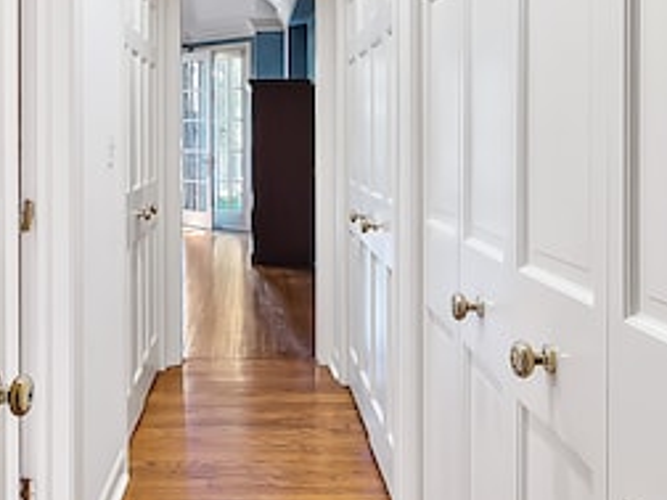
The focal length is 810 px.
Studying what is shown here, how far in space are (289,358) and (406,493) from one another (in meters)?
2.20

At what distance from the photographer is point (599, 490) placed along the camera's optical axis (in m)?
1.12

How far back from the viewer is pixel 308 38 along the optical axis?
780 centimetres

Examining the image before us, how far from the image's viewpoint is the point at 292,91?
726 cm

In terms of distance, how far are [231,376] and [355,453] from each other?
108cm

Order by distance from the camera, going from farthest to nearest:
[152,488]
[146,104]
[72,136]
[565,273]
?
[146,104], [152,488], [72,136], [565,273]

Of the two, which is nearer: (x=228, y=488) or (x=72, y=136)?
(x=72, y=136)

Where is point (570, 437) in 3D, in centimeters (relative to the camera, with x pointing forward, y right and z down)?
(121, 32, 25)

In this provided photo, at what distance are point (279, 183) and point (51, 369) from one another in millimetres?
5452

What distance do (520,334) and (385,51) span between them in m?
1.50

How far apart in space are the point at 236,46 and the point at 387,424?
283 inches

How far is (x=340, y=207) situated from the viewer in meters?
3.94

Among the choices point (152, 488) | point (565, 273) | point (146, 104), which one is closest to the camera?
point (565, 273)

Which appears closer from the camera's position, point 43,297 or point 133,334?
point 43,297

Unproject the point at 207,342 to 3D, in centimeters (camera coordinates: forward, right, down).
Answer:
(472, -74, 52)

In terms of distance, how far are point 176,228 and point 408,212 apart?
83.8 inches

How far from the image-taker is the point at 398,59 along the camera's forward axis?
7.14 feet

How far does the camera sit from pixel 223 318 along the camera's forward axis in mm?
5316

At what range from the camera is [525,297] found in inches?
53.8

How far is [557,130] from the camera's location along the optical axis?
48.0 inches

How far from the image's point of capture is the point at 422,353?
2172 millimetres

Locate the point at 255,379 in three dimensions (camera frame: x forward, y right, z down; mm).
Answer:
(4014, -394, 608)

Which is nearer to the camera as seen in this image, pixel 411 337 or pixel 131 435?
pixel 411 337
